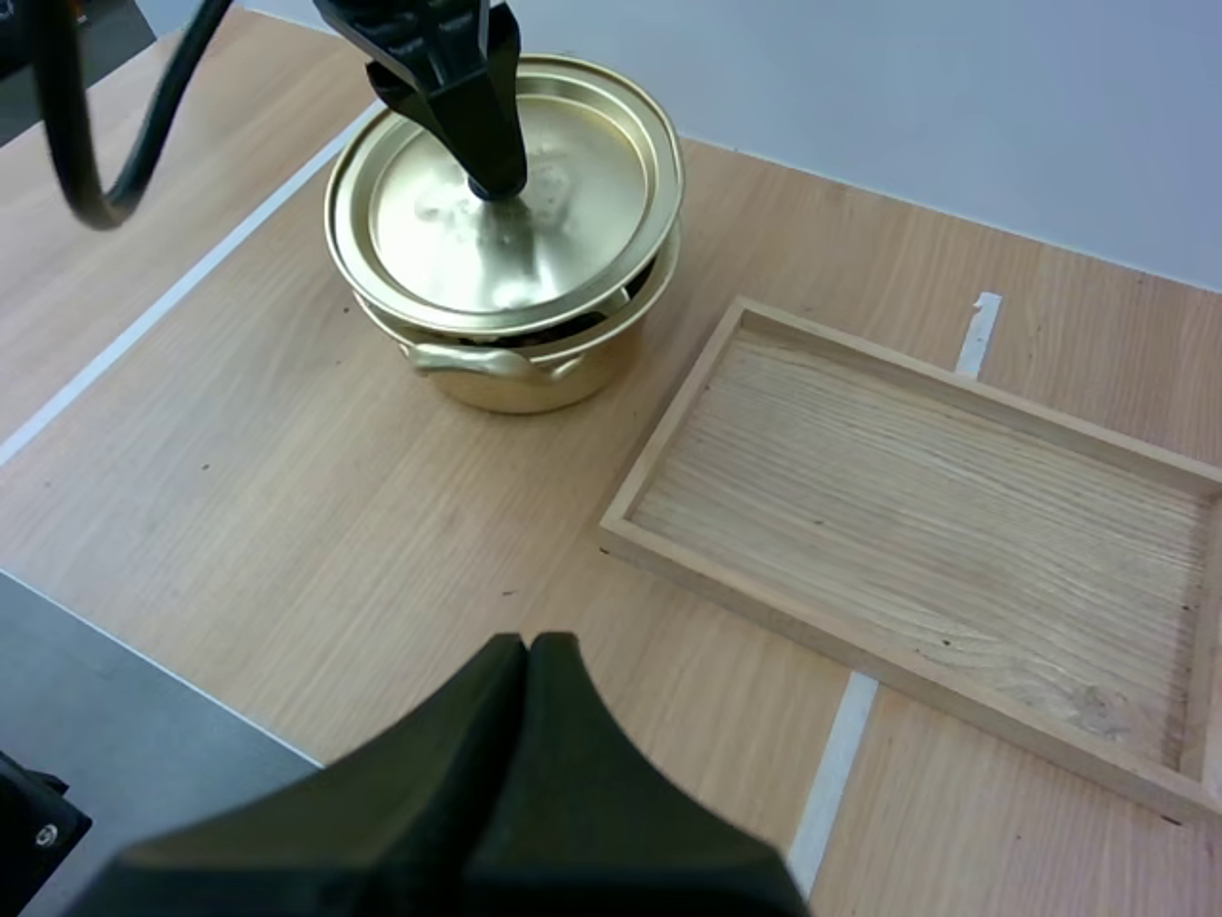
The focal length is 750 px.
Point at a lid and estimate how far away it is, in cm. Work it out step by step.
Location: (451, 262)
Edges: (340, 269), (674, 136)
Size in pixels = sqrt((674 - 340)^2 + (269 - 136)^2) = 360 px
Actual size: about 16.7 cm
Depth = focal length * actual size / size in pixels = 750 * 16.7 / 360 = 34.8 cm
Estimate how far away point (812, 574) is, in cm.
34.0
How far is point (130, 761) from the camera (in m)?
0.933
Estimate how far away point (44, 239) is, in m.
0.482
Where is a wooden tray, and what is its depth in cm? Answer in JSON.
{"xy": [1007, 558], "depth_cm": 34.2}
